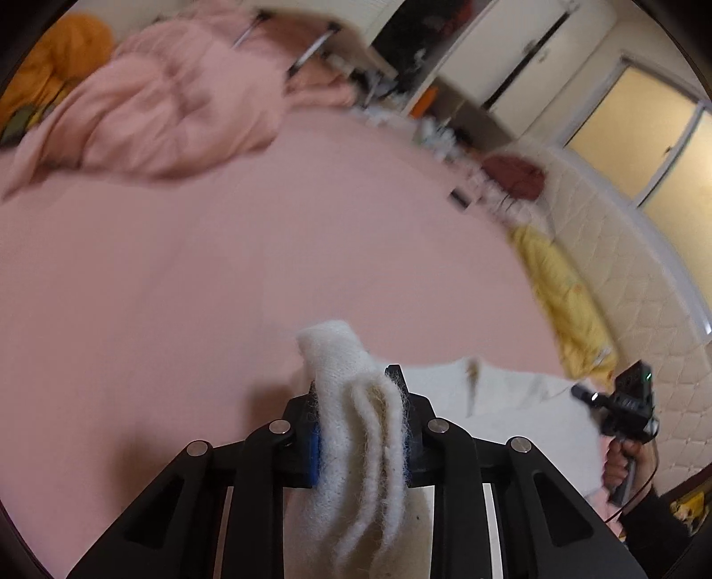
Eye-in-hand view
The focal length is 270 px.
- How far into the scene is the pink bed sheet located at <223, 267>, counting from the camera in mm?
- 226 millimeters.
- What's the depth of the fuzzy white knit garment located at <352, 401> in this frame in mm?
- 101 millimeters.
- Is the yellow cloth located at <561, 290> nearer the camera than the crumpled pink duvet located at <156, 112>, or is it the reverse?
- The crumpled pink duvet.
- What's the camera's distance to the spot at pixel <366, 83> in mm?
- 949 millimeters.
- For my depth test, please say which of the spot at pixel <475, 295> and the spot at pixel <503, 287> is the farther object.
- The spot at pixel <503, 287>.
- Camera-to-spot at pixel <202, 258> range in mm?
- 220 millimeters.
- Distance, the crumpled pink duvet located at <156, 112> to the pink bed sheet located at <223, 267> in mm?
- 232 millimeters.
- Calculate the distance from the fuzzy white knit garment located at <352, 401> to the yellow cloth located at <561, 290>. Give it in mm.
- 774 millimeters.
